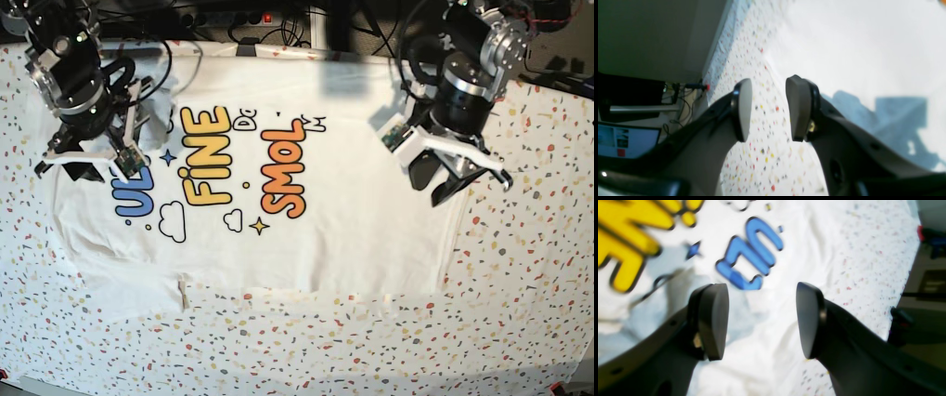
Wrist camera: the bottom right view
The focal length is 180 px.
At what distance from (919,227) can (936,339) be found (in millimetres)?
1415

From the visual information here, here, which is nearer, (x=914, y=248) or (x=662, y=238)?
(x=662, y=238)

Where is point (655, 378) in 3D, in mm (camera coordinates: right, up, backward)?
(-40, -28, -58)

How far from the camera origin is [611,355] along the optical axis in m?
0.155

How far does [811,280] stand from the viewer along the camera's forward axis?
0.327 m

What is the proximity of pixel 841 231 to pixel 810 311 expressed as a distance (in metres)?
0.331

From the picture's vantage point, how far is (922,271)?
1.582 meters

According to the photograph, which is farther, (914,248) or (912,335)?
(912,335)

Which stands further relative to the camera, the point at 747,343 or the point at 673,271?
the point at 747,343

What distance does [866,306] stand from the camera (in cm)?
45.9

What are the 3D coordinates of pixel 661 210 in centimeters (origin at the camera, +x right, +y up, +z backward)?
(-11.1, 8.8, -17.2)

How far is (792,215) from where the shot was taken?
289 mm

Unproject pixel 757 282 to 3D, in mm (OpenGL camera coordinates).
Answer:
(-21, 22, -257)

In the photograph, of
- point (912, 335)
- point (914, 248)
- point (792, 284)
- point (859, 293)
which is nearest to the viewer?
point (792, 284)

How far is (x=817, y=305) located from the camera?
88 millimetres

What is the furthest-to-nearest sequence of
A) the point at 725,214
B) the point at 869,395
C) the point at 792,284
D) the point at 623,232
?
the point at 792,284, the point at 725,214, the point at 623,232, the point at 869,395

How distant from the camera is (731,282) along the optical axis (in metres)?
0.231

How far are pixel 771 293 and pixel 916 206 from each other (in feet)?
2.125

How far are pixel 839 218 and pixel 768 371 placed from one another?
12.38 inches

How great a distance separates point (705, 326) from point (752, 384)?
221mm

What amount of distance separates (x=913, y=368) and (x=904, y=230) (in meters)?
0.660

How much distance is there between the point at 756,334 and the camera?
264 mm

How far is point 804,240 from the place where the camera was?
1.011ft
